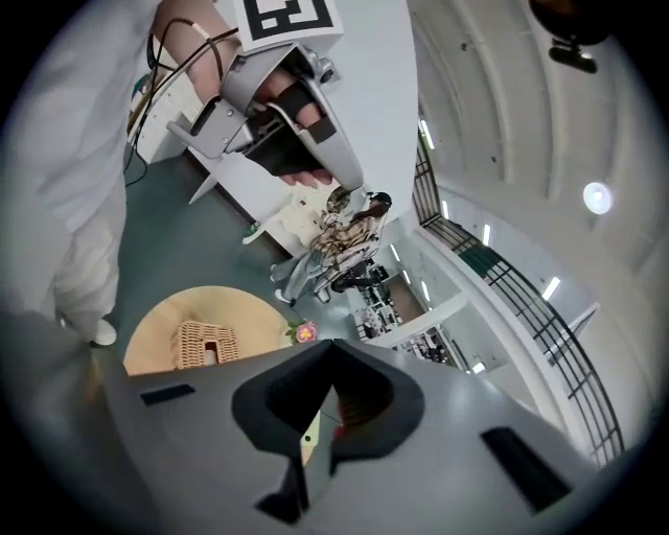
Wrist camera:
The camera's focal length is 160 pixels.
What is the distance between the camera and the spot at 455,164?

4.17m

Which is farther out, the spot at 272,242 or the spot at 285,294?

the spot at 272,242

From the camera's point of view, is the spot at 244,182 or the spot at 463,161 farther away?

the spot at 463,161

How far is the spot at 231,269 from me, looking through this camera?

1.31m

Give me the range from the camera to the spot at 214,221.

1.35m

